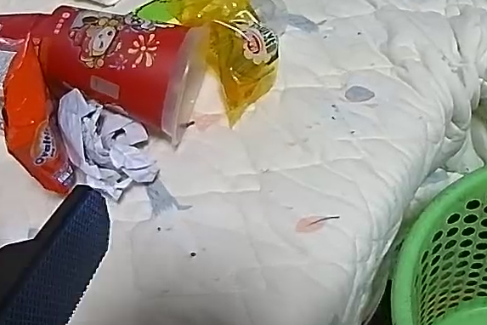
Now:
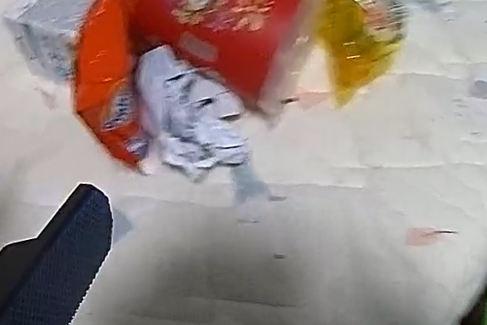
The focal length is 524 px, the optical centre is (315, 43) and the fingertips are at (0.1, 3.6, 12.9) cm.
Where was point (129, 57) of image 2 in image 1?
[48, 101]
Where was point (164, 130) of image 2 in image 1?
[84, 160]
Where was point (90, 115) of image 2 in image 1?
[21, 153]
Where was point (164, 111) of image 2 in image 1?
[83, 144]
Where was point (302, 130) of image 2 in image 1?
[200, 148]
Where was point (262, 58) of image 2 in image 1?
[158, 90]
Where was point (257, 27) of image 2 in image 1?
[149, 64]
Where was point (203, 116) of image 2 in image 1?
[115, 144]
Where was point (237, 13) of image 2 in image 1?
[133, 53]
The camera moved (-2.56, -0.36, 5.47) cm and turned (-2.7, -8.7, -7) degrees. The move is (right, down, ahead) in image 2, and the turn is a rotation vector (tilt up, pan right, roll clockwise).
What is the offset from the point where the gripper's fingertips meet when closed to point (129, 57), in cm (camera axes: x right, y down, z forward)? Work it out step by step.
In image 1: (48, 101)
Lens distortion: too large to triangulate
Depth by eye ≈ 28.6 cm
Right of the camera ≈ -10.6 cm
Down from the camera ≈ 0.8 cm
From the fingertips = (right, down, depth) − fingertips = (-10.6, 0.8, 28.6) − (0.1, 3.6, 12.9) = (-10.7, -2.8, 15.7) cm
Between the fingers? no
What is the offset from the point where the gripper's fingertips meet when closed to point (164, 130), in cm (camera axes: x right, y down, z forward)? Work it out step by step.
In image 1: (84, 160)
Lens distortion: too large to triangulate
Depth by eye ≈ 28.8 cm
Right of the camera ≈ -8.7 cm
Down from the camera ≈ 5.0 cm
From the fingertips = (right, down, depth) − fingertips = (-8.7, 5.0, 28.8) − (0.1, 3.6, 12.9) = (-8.8, 1.4, 15.9) cm
Between the fingers? no
